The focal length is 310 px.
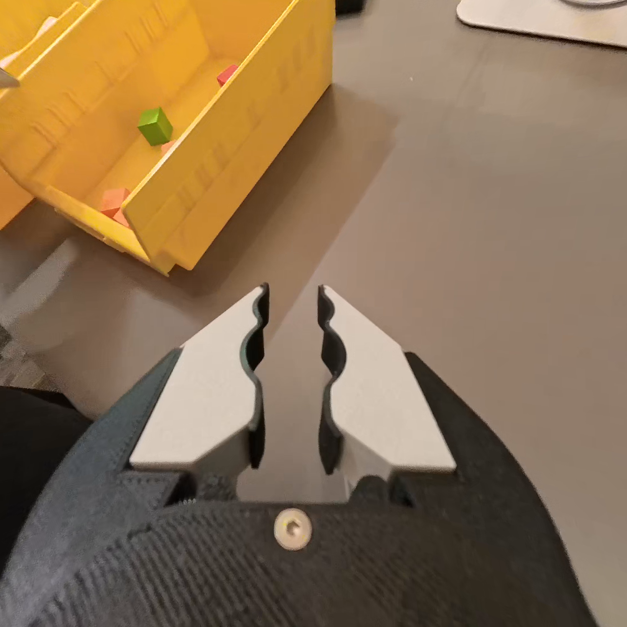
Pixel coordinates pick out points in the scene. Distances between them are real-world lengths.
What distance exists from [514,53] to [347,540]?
44.3cm

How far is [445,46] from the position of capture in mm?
339

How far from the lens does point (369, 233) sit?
274mm

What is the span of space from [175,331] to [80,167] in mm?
232

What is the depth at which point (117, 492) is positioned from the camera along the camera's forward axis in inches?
2.20

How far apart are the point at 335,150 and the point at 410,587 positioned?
1.106ft

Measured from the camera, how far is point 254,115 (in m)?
0.256

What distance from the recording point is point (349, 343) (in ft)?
0.319

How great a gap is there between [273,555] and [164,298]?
0.276 metres

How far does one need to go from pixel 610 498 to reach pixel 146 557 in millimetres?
252

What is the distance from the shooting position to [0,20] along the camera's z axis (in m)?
0.383

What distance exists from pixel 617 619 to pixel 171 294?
0.359 metres

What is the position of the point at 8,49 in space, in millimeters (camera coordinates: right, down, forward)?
(-421, -364, 400)

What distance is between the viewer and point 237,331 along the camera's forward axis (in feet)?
0.327

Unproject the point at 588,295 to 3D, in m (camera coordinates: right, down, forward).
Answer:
(0.191, -0.013, 0.230)

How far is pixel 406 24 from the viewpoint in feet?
1.187

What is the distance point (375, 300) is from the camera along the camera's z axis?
0.252m

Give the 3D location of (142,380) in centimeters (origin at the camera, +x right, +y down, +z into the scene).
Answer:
(-4.6, 1.8, 8.0)
